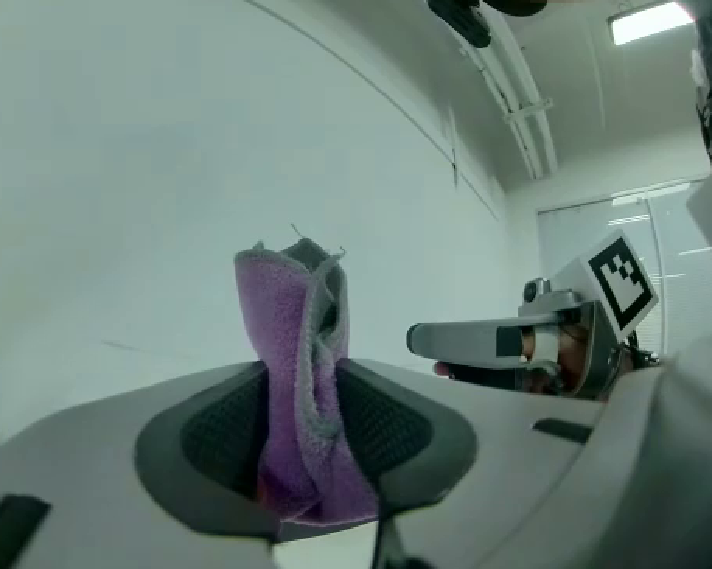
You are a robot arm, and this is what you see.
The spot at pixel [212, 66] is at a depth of 36.7 cm.
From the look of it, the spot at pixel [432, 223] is 107.4 cm from the camera.
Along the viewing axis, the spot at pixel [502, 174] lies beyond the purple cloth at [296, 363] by 226.7 cm.
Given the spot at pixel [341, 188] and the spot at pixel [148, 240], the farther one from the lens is the spot at pixel [341, 188].
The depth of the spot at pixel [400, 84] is 101.0 cm.
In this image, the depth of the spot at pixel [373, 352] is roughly 77.7 cm.
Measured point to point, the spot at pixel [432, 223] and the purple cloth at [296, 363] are 109.1 cm apart.
